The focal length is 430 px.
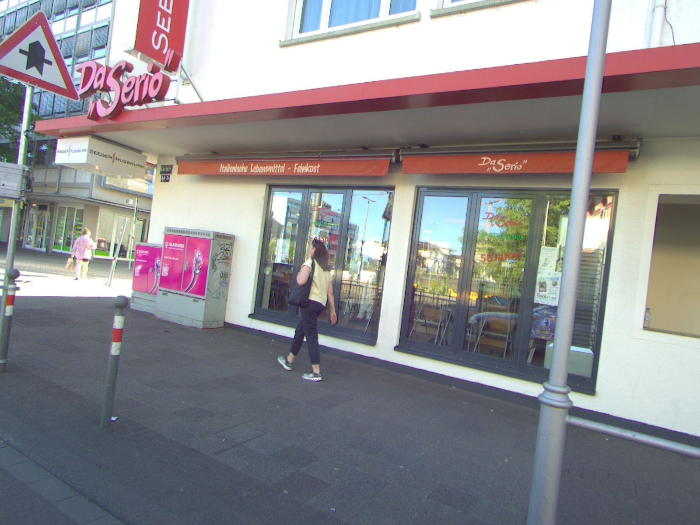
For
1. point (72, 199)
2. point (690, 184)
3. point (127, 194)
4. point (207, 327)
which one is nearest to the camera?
point (690, 184)

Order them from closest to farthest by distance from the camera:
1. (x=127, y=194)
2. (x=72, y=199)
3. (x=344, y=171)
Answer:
(x=344, y=171)
(x=72, y=199)
(x=127, y=194)

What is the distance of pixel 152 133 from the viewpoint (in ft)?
26.5

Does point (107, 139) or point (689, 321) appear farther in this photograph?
point (107, 139)

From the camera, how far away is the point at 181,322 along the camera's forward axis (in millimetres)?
8239

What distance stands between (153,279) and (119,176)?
251 cm

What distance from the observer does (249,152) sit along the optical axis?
327 inches

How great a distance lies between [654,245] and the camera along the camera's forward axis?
4732mm

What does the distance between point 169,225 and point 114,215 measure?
24.0 meters

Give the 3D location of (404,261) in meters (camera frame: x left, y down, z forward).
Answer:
(-0.82, -0.01, 6.43)

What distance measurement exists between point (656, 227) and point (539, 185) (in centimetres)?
140

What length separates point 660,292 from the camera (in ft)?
20.6

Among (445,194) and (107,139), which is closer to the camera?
(445,194)

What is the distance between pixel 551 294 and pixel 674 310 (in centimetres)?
240

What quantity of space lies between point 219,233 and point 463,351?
5235mm

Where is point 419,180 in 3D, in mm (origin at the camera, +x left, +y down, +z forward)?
(-1041, -1171, 6375)

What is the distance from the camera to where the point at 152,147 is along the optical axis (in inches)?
362

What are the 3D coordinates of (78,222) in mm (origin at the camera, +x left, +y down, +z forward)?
(15526, -2181, 25833)

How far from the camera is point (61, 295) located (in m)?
10.6

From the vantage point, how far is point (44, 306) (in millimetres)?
8631

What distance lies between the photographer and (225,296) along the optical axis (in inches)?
325

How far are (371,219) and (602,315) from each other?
1200 centimetres

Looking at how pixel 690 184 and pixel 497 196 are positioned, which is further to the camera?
pixel 497 196
